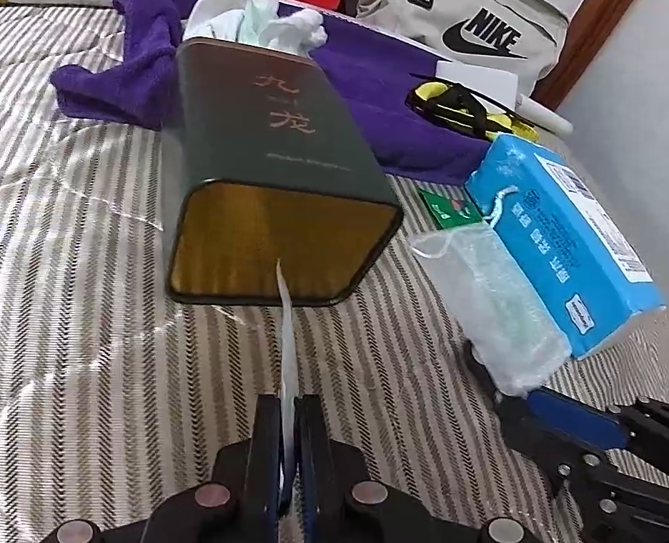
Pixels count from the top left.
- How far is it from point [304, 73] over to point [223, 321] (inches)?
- I get 4.9 inches.
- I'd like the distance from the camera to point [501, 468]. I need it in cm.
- 17.7 centimeters or so.
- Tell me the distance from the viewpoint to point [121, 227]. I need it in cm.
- Point [121, 227] sits about 17.5 centimeters away.
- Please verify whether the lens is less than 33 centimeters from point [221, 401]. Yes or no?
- Yes.
